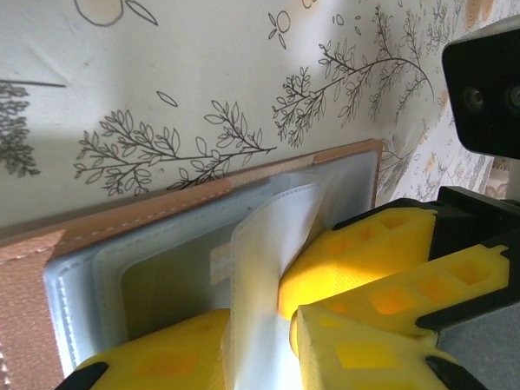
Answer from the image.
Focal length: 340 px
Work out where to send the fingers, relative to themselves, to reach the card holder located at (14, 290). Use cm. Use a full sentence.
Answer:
Expressed in the hand's own frame, the displacement to the card holder located at (14, 290) is 4.6cm left, 3.1cm up and 2.3cm back.
